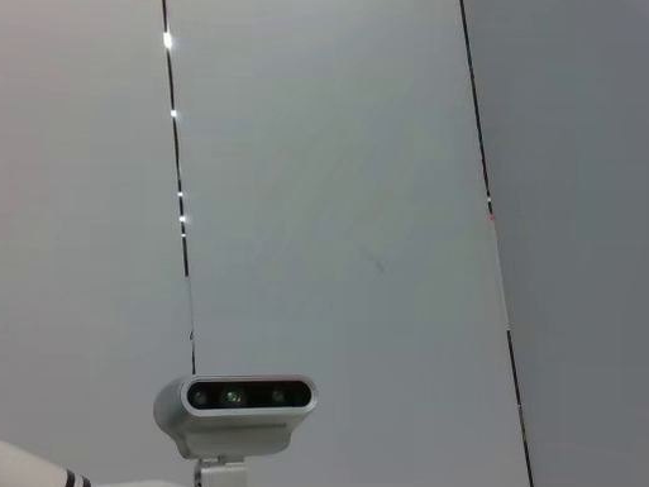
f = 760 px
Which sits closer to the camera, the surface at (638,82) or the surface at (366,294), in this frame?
The surface at (638,82)

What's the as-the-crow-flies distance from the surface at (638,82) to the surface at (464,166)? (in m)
About 0.293 metres

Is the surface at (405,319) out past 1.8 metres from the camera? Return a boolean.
False

